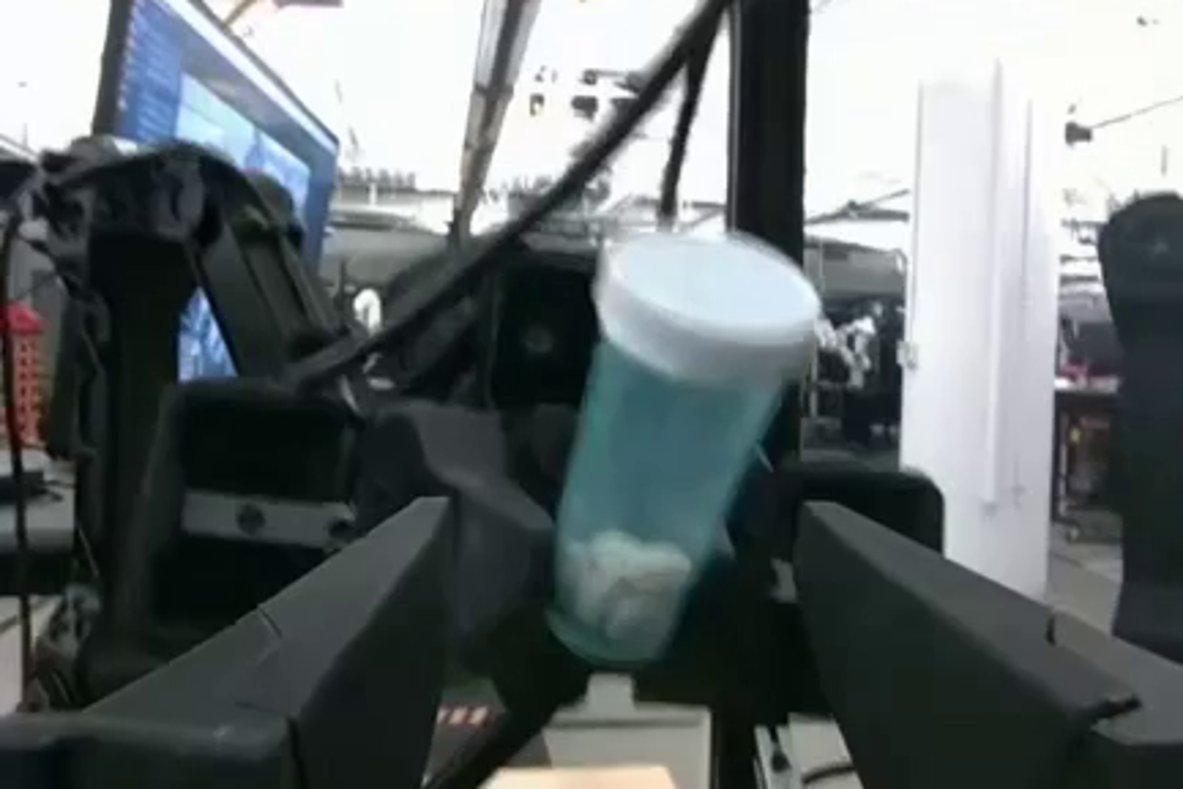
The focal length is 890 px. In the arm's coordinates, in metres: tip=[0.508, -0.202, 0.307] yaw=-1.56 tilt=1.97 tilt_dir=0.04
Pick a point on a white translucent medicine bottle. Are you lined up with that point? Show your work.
White translucent medicine bottle: at (708, 304)
Going straight down, the gripper lands at: (630, 535)
Gap right in the picture ≈ 0.007 m
Gap up in the picture ≈ -0.009 m (as if seen from straight overhead; perspective puts the point's pixel above the landing spot)
Picture right, in the arm's axes = (cos(yaw), sin(yaw)) = (cos(-1.56), sin(-1.56)) = (0.011, -1.000)
Picture up, in the arm's axes = (-sin(yaw), cos(yaw)) = (1.000, 0.011)
Move = gap right · picture right + gap up · picture up = 0.007 · (0.011, -1.000) + (-0.009) · (1.000, 0.011) = (-0.009, -0.007) m
Goal = tip + move = (0.508, -0.202) + (-0.009, -0.007) = (0.499, -0.209) m
Distance to move = √((-0.009)² + (-0.007)²) = 0.011 m
Lined up (within 0.02 m)? 0.011 < 0.02, so yes
